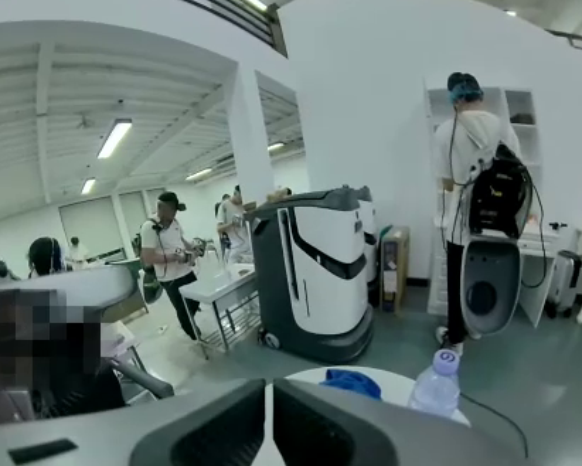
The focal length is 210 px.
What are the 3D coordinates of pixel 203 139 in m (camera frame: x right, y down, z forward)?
(-1.649, -1.865, 3.890)

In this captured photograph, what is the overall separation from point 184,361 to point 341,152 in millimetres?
2639

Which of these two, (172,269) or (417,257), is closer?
(172,269)

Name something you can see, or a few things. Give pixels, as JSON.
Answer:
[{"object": "clear plastic bottle", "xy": [436, 385]}]

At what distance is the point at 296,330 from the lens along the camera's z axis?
125.9 cm

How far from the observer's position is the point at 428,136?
5.862 ft

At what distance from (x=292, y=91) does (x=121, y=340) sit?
2867 millimetres

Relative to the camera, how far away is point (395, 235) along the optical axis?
1.624 m

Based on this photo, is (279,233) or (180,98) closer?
(279,233)

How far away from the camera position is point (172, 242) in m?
1.690

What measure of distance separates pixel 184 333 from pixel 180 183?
14.154 feet

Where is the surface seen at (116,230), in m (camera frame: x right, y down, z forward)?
(-4.633, -0.257, 4.719)

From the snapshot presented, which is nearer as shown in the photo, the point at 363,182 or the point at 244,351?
the point at 244,351

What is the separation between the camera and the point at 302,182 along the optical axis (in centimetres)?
519.0

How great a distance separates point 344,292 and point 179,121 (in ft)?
10.510

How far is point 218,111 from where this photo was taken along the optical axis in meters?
2.767

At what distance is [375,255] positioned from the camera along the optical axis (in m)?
1.883

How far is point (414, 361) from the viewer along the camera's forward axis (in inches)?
43.19
